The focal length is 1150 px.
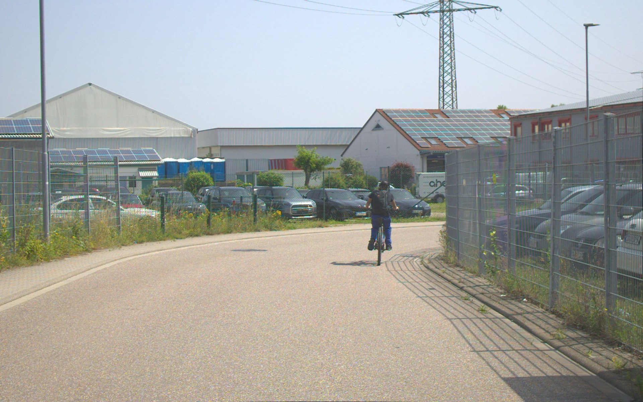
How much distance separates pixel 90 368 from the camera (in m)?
9.18

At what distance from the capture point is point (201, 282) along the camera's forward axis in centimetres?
1728

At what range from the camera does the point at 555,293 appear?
43.6ft

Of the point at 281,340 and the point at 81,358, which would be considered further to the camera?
the point at 281,340

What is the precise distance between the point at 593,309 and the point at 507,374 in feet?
8.93

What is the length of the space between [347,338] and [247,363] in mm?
1852

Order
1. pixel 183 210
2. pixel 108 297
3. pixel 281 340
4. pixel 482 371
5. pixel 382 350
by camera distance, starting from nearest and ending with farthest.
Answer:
pixel 482 371, pixel 382 350, pixel 281 340, pixel 108 297, pixel 183 210

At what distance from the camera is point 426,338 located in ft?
36.8

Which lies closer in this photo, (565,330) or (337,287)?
(565,330)

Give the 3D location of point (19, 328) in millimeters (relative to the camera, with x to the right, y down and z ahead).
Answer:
(-3055, 1335, 11708)

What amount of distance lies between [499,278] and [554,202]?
146 inches

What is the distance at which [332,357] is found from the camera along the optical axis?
1000 centimetres

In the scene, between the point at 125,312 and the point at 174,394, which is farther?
the point at 125,312

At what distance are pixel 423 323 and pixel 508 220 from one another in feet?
14.1

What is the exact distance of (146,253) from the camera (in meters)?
24.1

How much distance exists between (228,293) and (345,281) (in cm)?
277

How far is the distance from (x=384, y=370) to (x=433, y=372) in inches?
15.5

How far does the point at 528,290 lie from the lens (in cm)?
1466

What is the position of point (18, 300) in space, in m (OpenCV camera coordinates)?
(-3.74, 1.28, 14.27)

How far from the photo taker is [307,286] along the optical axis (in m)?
16.8

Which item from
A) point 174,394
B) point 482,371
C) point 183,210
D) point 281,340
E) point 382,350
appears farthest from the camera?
point 183,210

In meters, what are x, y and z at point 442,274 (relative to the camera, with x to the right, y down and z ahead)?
(2.08, 1.30, 19.33)

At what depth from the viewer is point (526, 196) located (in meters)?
15.2
